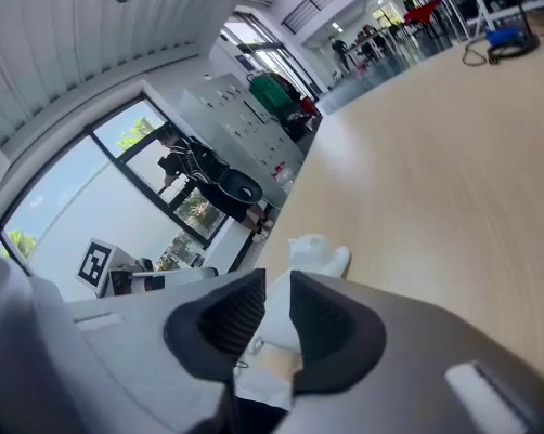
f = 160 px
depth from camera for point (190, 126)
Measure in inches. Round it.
Maybe 68 in.
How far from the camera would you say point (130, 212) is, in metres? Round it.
It's 1.56 m away.
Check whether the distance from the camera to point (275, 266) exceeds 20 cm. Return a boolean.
True
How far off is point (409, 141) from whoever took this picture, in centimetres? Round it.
Close to 24 cm.
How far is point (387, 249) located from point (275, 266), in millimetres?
Looks like 196 mm.
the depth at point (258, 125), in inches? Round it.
I'd estimate 73 in.
